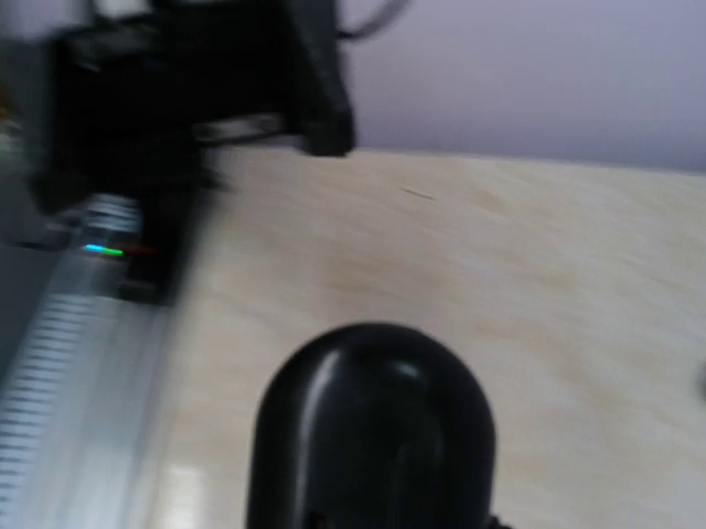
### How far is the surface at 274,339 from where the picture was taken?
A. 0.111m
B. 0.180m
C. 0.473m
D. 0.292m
C.

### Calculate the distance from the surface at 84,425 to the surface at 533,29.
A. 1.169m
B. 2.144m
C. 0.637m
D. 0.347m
C.

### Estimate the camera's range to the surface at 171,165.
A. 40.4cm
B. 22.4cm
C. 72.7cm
B.

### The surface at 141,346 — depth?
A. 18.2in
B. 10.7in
A.

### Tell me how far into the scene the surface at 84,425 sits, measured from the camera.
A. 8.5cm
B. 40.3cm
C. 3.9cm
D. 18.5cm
B.

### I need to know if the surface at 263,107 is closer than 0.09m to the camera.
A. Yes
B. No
B.

